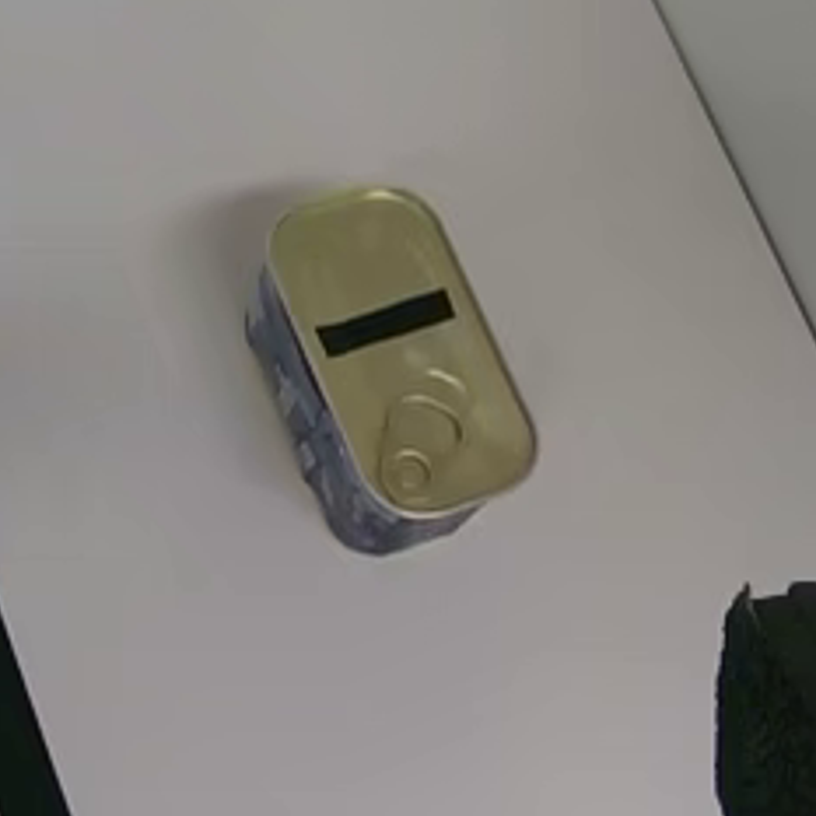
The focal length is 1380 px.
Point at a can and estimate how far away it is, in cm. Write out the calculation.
Position in the image: (365, 327)
Opposite edges: (312, 205), (452, 531)
Size in the image = sqrt((452 - 312)^2 + (531 - 205)^2) = 355 px
Physical size ≈ 10.3 cm
Distance from the camera = focal length * physical size / size in the image = 1380 * 10.3 / 355 = 40.0 cm
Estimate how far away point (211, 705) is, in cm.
39.5
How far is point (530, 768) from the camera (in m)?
0.41
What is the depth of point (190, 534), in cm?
40.9
